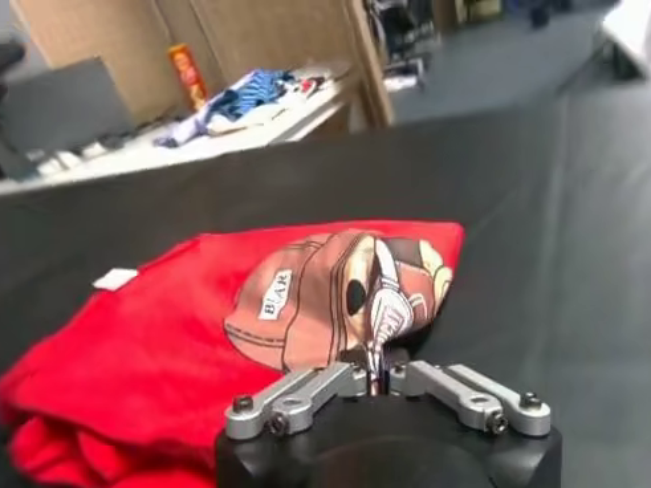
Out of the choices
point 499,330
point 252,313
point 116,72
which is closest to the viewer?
point 499,330

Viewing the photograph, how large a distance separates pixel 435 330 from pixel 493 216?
0.100 metres

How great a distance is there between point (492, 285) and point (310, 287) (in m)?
0.104

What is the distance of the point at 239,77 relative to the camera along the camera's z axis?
62.30 inches

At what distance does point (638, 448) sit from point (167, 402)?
0.206 m

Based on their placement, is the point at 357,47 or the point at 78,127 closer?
the point at 357,47

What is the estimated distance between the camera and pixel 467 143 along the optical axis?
398 mm

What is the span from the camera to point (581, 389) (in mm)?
174

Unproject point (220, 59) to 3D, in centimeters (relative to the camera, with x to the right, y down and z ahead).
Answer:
(-36.3, -64.5, 155.0)

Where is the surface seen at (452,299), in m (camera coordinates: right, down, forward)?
(0.075, 0.032, 0.251)

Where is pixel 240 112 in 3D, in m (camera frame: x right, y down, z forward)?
(-0.186, -0.291, 0.981)

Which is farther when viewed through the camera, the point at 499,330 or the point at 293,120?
the point at 293,120

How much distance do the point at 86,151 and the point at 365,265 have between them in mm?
1505

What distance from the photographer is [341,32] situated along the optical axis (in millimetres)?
1434

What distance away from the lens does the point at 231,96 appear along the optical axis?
3.321 ft

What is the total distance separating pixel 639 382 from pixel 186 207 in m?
0.581

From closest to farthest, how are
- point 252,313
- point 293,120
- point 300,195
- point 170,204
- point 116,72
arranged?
point 252,313, point 300,195, point 170,204, point 293,120, point 116,72

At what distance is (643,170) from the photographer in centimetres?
26.0

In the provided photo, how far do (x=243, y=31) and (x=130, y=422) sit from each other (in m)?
1.509

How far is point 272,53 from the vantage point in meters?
1.509

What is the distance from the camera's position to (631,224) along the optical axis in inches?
9.06

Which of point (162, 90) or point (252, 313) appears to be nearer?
point (252, 313)

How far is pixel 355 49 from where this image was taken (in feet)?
3.801
